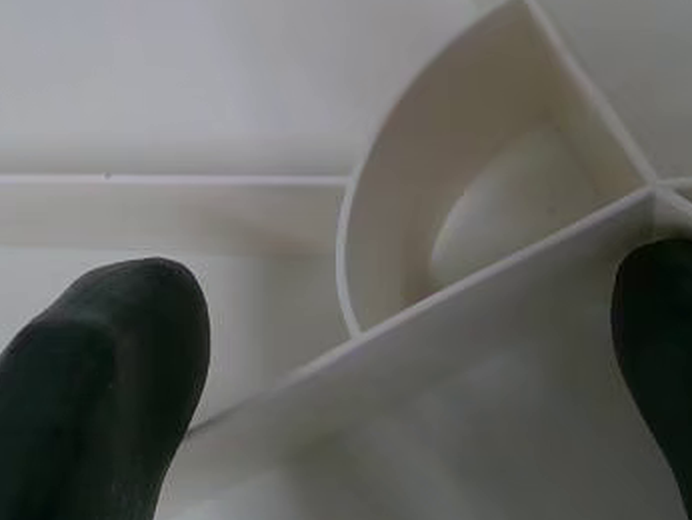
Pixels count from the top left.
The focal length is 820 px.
Input: Guess how far the point at column 39, row 273 is from the lens.
Output: ~5.7 inches
Input: depth from camera for the point at column 665, row 395
Output: ~3.4 inches
Input: Distance of the point at column 661, row 357 from the lens?
Output: ~3.4 inches
